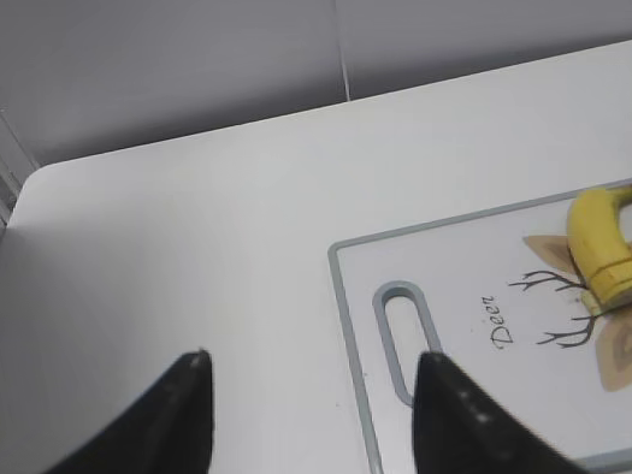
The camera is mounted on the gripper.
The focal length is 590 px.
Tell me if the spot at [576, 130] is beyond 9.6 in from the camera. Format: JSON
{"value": true}
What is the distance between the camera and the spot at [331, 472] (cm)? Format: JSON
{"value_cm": 38.0}
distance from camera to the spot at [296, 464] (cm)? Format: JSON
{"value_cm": 38.6}
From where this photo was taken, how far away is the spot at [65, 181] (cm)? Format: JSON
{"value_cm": 64.2}
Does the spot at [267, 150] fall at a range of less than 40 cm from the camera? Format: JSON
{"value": false}
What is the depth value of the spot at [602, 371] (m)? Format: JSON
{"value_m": 0.398}
